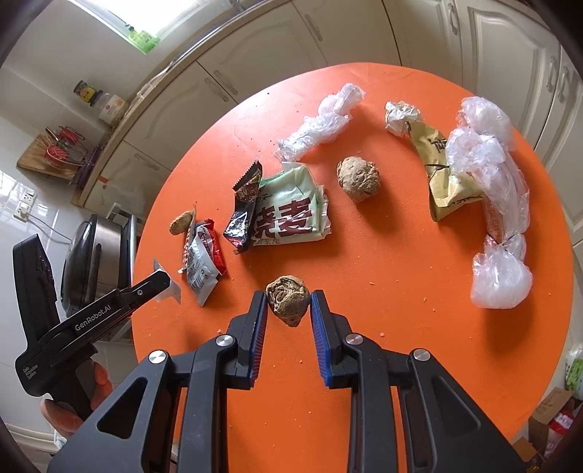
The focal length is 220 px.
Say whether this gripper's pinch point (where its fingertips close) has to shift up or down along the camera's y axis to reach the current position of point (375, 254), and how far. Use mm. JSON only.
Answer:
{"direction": "up", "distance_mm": 25}

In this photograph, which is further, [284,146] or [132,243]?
[132,243]

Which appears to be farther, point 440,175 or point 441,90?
point 441,90

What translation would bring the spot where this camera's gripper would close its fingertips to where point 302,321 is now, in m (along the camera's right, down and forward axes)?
(0.011, 0.028, 0.036)

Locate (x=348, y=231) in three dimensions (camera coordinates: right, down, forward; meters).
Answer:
(0.048, -0.006, 0.173)

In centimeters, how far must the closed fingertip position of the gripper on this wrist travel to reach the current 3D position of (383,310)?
6.8

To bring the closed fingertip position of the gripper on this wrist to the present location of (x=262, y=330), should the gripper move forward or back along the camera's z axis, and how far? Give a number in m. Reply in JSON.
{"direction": "back", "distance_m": 0.036}

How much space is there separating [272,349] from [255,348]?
4.13 inches

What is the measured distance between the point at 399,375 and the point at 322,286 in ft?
0.353

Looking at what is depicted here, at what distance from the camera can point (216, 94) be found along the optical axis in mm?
719

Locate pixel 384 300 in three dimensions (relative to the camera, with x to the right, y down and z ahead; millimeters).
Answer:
(67, 43, 142)

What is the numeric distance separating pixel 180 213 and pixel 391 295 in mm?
293

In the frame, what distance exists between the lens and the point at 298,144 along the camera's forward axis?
0.638 ft

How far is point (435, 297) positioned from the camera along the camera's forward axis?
0.124 m

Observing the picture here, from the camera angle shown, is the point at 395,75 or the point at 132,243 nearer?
the point at 395,75

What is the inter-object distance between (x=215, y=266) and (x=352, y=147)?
0.173m

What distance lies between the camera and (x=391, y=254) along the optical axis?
0.150m

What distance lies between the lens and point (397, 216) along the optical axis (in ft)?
0.513

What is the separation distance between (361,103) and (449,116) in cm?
10.0

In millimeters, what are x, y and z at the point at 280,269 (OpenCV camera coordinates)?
(-6, 26, 191)

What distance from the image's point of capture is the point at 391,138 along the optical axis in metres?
0.179

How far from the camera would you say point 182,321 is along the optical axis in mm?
235

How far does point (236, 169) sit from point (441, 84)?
10.92 inches

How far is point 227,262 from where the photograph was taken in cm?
22.5

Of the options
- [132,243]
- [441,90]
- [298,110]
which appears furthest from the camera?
[132,243]

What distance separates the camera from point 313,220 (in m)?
0.174

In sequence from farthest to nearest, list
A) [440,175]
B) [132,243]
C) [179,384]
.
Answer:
[132,243] → [440,175] → [179,384]
